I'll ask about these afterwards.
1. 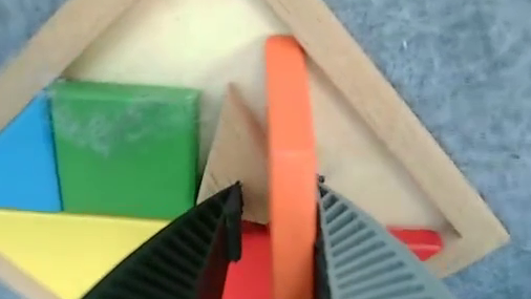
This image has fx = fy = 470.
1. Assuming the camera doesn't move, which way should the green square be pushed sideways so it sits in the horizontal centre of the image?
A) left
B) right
B) right
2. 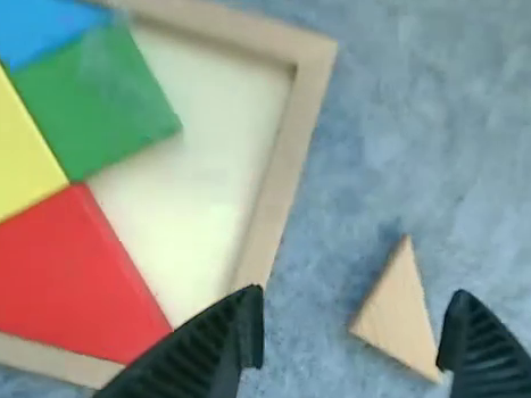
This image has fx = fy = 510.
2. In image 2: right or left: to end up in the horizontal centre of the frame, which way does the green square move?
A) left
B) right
B) right
